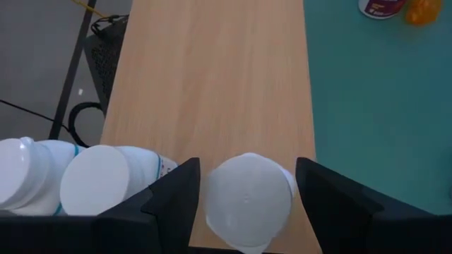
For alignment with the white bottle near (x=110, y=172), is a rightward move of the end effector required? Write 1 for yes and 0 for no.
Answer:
0
